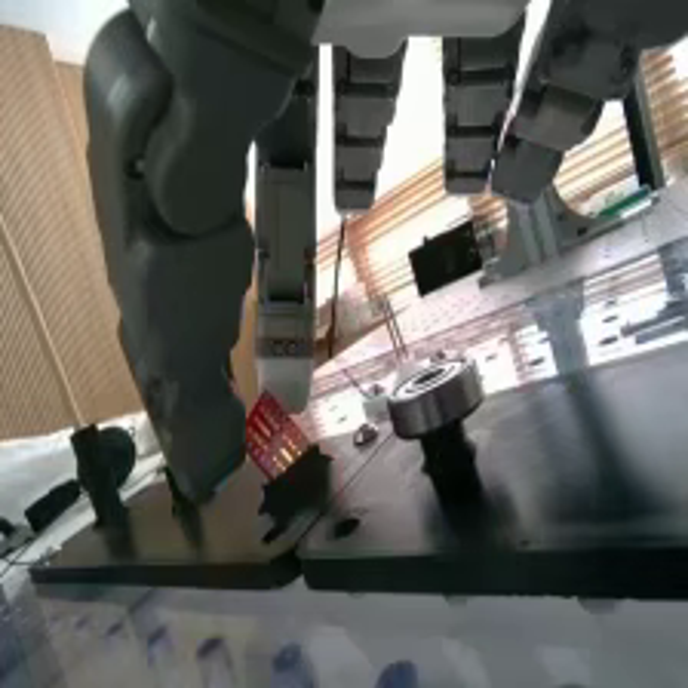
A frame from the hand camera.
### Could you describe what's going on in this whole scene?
A dark grey robotic hand with several jointed fingers reaches down over black plates on a work surface. One plate holds a shiny metal ring on a black post, and a small red piece with gold-coloured marks is by the fingertips. Behind them are a bright room with slatted wood-toned surfaces and a dark screen-like rectangle.

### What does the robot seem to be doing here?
It seems to be gripping or handling a small red piece just above a black plate.

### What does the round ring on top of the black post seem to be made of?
It looks like shiny metal.

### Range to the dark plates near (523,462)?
The depth is 90mm.

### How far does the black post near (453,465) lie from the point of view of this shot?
Around 102mm.

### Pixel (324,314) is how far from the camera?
Estimated at 3404mm.

